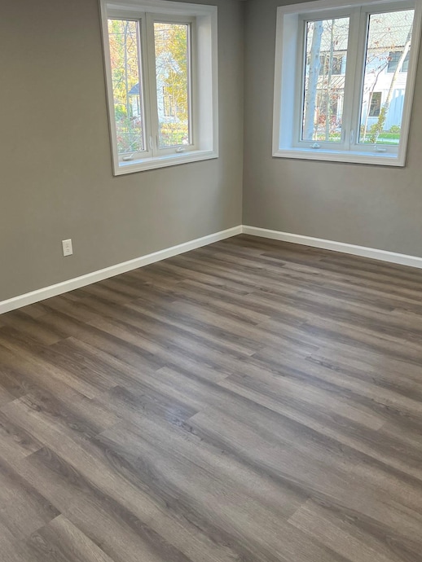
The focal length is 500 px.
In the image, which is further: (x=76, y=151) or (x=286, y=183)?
(x=286, y=183)

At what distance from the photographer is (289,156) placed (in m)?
4.89

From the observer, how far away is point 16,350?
3067 millimetres

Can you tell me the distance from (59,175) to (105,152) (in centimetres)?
45

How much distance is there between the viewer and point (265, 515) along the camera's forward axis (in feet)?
6.07

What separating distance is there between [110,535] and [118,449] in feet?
1.52

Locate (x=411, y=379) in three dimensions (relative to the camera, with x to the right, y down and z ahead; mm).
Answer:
(1075, 529, 2730)

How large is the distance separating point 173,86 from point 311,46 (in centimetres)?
130

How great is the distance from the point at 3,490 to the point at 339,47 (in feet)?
14.0

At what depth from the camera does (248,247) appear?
5022 mm

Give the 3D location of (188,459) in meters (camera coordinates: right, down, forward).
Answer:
(-0.10, 0.77, 2.13)

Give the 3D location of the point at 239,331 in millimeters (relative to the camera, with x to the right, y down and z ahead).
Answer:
(183, 328, 3289)

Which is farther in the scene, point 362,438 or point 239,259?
point 239,259

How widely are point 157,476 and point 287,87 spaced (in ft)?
12.8

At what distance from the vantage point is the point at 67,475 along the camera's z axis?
80.7 inches

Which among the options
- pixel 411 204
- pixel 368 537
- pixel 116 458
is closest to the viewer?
pixel 368 537

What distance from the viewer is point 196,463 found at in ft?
6.93

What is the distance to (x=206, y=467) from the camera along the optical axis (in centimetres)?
209

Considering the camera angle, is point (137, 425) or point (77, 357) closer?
point (137, 425)

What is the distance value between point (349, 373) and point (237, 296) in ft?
4.08

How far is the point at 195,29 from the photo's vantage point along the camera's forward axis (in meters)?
4.60

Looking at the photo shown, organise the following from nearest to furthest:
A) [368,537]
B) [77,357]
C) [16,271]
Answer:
1. [368,537]
2. [77,357]
3. [16,271]

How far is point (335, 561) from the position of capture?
1.67 metres
